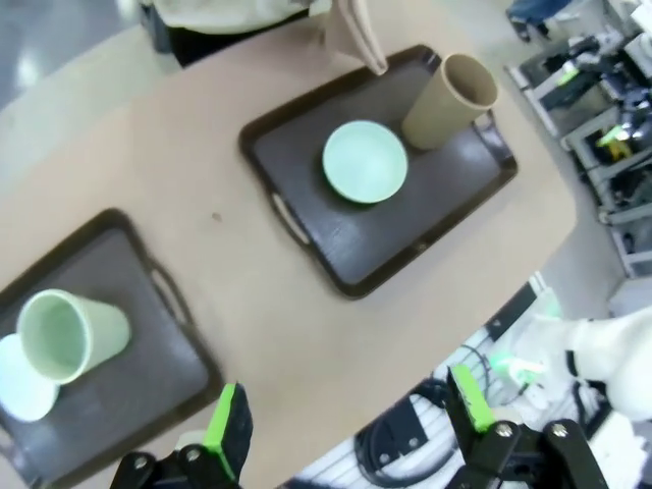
**Question:** Who's farther from the camera here, the surface at (555, 152) or the surface at (605, 440)?
**Answer:** surface at (555, 152)

